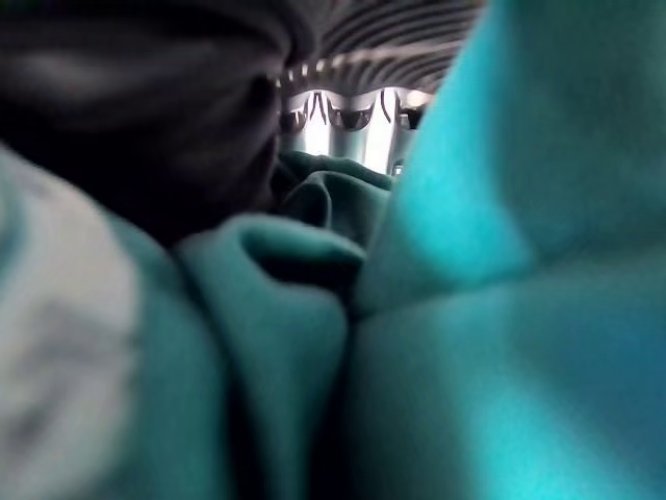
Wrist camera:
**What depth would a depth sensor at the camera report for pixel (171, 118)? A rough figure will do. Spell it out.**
Eight centimetres.

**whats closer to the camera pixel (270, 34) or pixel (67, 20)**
Pixel (67, 20).

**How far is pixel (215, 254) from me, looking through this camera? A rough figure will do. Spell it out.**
Six centimetres.

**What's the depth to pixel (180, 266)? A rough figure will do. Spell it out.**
Six centimetres.

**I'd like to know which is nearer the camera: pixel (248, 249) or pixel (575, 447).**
Pixel (575, 447).

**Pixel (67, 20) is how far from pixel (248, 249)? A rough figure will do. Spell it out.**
Four centimetres.

